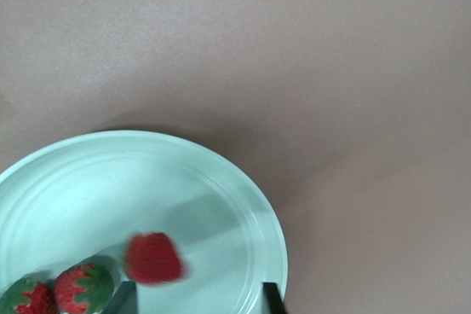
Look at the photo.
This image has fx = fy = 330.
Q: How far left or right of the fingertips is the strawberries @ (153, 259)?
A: Roughly 2.8 centimeters left for the strawberries @ (153, 259).
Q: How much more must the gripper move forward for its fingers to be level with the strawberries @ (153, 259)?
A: 3.0 centimeters in the pointing direction.
